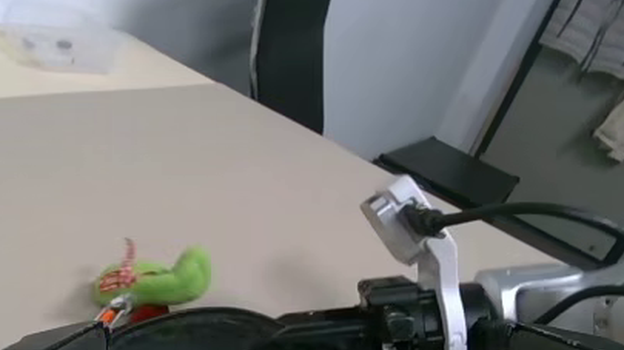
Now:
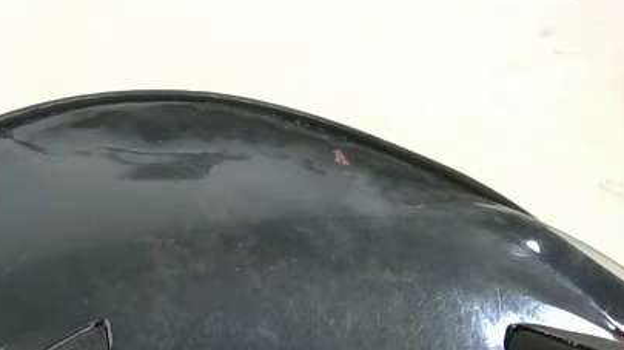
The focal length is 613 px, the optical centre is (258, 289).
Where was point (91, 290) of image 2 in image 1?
out of view
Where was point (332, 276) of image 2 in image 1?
out of view
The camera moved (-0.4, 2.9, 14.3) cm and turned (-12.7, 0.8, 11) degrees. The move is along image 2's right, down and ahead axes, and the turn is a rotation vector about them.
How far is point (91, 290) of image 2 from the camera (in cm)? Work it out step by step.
Match in image 1: out of view, so can't triangulate
Estimated depth ≈ 12.4 cm
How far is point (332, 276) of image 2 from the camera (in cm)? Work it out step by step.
Match in image 1: out of view, so can't triangulate
Estimated depth ≈ 13.5 cm
